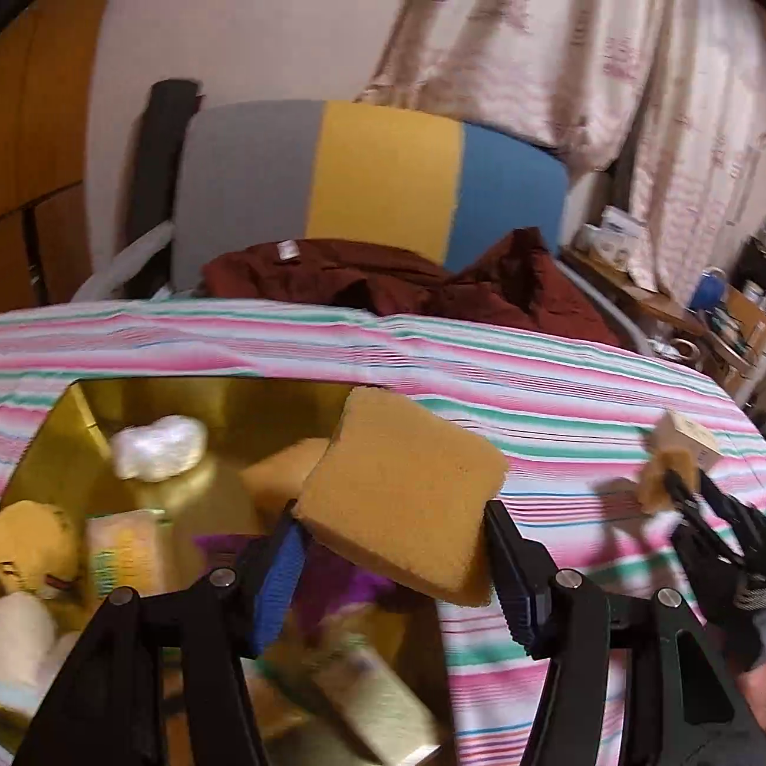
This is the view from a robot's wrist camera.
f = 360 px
### Rebuilding this photo as paper cutout layers, should the white wad be placed in front of the thick yellow sponge?
no

### Suppose you skip the thick yellow sponge except when it is farther from the camera than the white wad. Do you skip the thick yellow sponge?
yes

### Which side of the image, left or right, is nearer to the white wad?
left

### Scanning the image right to left, which of the white wad or the thick yellow sponge would the arm reach last?
the white wad

